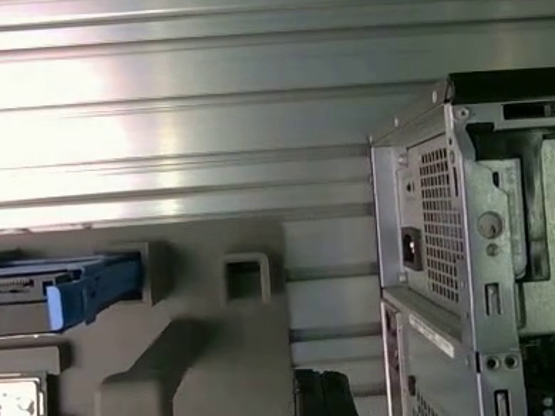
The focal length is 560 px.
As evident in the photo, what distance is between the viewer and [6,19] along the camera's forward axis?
14.60 inches

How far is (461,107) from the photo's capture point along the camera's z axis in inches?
8.17

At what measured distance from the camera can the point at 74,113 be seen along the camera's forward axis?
1.220 feet

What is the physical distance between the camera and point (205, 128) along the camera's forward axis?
1.224ft

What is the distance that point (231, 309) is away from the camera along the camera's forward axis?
369 millimetres

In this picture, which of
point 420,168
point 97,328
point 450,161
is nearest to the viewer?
point 450,161

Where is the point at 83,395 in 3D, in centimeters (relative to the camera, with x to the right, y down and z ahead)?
(-12.4, 11.9, 36.4)

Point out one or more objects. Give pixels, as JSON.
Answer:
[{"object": "holder block", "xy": [185, 373]}]

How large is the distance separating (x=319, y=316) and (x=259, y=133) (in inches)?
5.02

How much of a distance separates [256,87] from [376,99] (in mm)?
81

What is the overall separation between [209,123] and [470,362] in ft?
0.76

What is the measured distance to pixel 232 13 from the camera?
1.223 feet

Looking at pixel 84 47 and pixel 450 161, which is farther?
pixel 84 47

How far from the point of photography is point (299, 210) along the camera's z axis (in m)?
0.37

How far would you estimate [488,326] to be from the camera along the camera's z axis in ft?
0.66

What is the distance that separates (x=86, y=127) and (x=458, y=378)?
0.28 meters

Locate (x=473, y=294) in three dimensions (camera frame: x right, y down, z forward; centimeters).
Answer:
(7.0, 3.1, 20.3)
